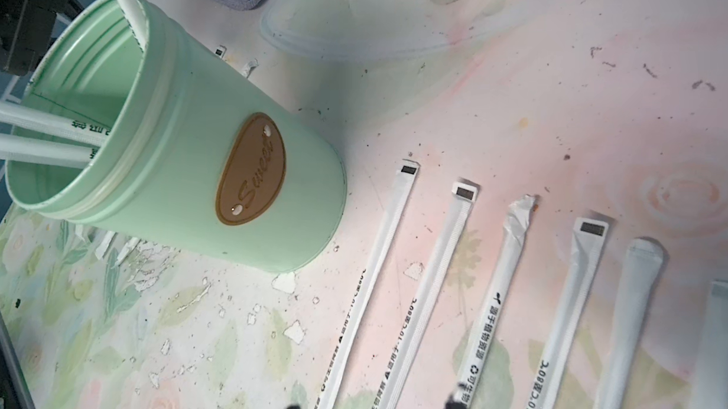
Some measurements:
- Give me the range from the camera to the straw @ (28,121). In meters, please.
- Along the camera's viewing axis, the straw @ (28,121) is 0.191 meters out.
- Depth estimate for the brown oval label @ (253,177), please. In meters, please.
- From the lens, the brown oval label @ (253,177) is about 0.210 meters away.
